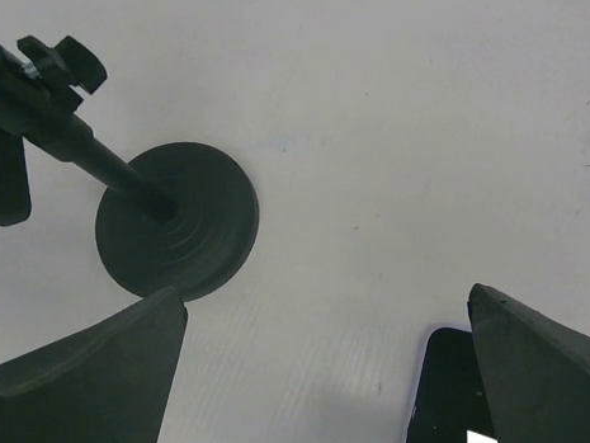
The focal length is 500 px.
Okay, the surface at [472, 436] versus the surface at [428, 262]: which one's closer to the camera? The surface at [472, 436].
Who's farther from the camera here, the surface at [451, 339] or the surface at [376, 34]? The surface at [376, 34].
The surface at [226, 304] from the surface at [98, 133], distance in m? 0.171 meters.
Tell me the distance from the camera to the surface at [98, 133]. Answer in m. 0.387 meters.
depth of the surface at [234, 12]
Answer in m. 0.404 meters.
